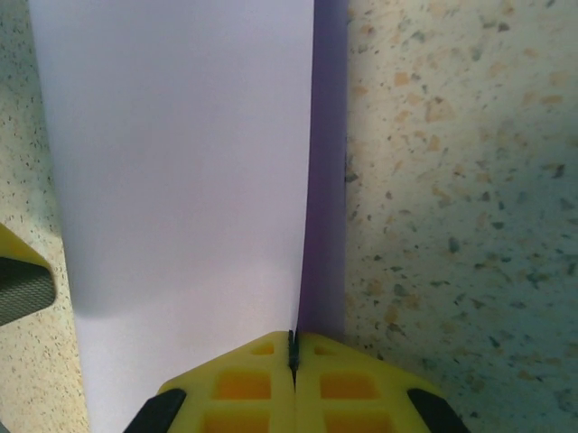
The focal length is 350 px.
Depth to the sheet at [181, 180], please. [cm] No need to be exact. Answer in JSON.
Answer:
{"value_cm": 11}
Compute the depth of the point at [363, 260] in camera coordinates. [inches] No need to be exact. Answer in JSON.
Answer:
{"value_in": 3}
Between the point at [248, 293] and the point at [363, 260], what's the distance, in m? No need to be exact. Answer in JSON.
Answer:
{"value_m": 0.04}
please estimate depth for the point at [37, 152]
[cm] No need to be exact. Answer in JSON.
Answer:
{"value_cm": 17}
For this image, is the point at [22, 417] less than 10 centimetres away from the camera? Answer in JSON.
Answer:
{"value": false}
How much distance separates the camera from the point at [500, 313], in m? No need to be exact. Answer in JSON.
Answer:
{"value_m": 0.07}
